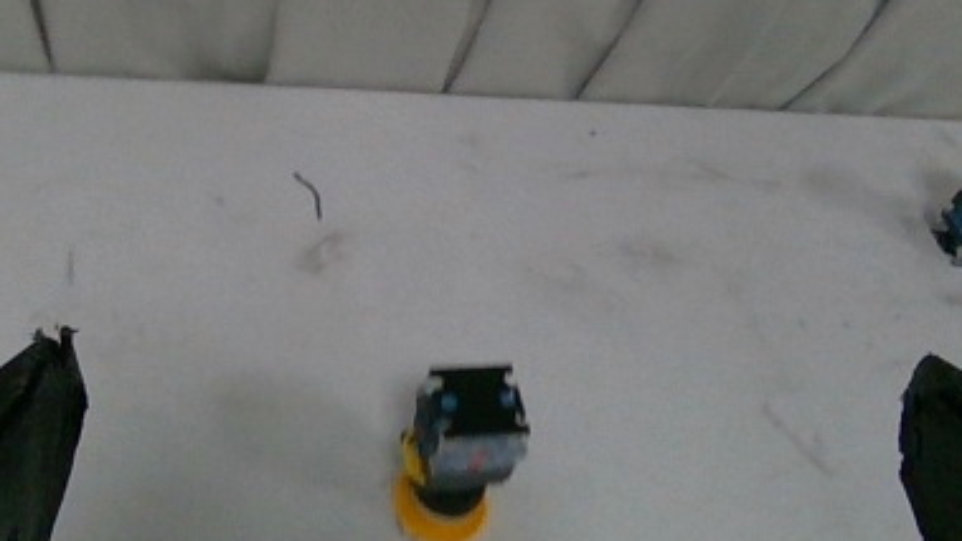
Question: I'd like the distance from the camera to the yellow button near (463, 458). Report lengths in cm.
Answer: 35.9 cm.

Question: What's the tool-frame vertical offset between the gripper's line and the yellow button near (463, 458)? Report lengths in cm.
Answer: Down by 21.0 cm.

